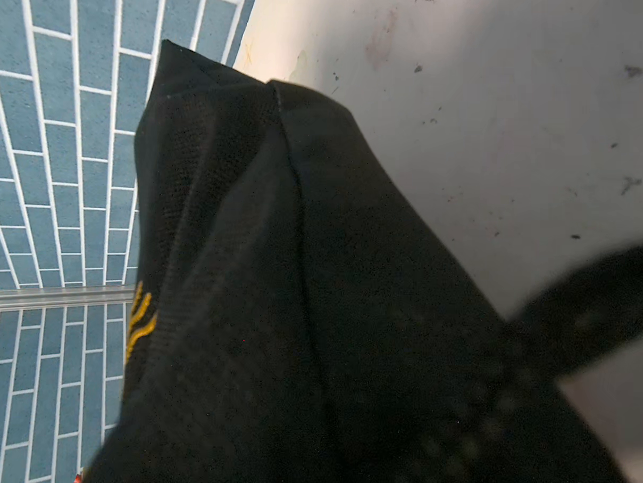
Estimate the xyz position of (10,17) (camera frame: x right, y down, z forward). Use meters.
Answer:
(-0.316, -0.212, 0.334)

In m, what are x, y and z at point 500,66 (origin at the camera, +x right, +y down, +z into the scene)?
(0.073, -0.067, 0.150)

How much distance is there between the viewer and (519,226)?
0.144 metres

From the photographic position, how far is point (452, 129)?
16.9 cm

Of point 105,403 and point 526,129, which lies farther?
point 105,403

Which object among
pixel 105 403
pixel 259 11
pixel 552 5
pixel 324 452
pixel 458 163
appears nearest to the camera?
pixel 324 452

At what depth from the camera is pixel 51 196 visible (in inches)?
21.50

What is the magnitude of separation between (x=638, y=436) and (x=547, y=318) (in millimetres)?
37

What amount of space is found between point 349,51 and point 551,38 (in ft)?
0.420

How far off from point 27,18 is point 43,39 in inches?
0.89

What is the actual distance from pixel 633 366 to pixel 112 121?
0.552 metres

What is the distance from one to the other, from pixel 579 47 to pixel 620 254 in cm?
6.6

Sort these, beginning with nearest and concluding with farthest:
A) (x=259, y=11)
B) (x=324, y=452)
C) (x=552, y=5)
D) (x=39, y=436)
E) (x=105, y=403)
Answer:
(x=324, y=452) < (x=552, y=5) < (x=259, y=11) < (x=39, y=436) < (x=105, y=403)

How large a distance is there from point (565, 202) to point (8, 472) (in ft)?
2.994

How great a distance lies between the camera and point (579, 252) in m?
0.127

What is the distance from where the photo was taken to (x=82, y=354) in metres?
0.760

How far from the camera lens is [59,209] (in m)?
0.576

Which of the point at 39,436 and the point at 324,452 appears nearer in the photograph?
the point at 324,452

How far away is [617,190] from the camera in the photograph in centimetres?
11.9

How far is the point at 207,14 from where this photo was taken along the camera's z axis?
1.290ft

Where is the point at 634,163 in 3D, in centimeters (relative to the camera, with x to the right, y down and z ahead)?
(9.5, -2.2, 11.6)

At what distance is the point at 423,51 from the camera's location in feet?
0.600

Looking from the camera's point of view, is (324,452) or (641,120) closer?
(324,452)
